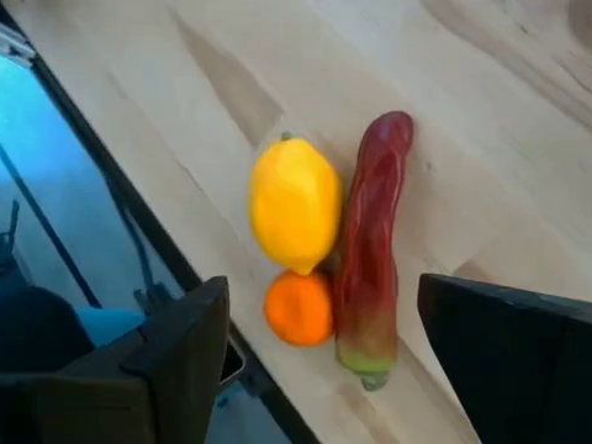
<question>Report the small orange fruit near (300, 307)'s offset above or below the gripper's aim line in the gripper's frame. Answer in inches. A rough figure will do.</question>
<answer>2 in down</answer>
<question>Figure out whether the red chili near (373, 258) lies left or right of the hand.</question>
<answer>right</answer>
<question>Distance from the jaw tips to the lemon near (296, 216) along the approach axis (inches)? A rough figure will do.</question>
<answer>about 3 in</answer>
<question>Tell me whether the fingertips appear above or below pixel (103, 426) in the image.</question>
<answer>above</answer>
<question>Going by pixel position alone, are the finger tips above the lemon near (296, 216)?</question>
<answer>no</answer>
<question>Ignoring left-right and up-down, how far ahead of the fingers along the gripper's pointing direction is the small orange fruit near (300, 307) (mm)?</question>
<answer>about 83 mm</answer>
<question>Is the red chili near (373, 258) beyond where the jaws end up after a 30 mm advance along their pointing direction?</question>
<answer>yes</answer>
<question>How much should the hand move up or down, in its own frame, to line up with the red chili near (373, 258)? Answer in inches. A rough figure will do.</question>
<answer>1 in down</answer>
